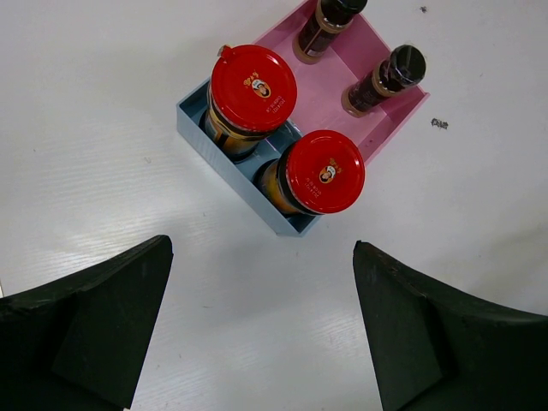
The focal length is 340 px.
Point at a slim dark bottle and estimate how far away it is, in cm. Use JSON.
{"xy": [402, 70], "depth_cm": 32.5}
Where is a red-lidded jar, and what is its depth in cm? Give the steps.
Location: (252, 94)
Opposite edges: (214, 66), (276, 129)
Size in pixels = √((276 − 214)² + (129 − 66)²) = 88 px
Real size ≈ 6.2 cm
Distance from the camera = focal length × real size / size in pixels = 340 × 6.2 / 88 = 24.0 cm
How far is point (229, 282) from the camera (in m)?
0.367
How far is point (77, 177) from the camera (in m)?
0.331
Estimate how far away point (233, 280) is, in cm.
36.8
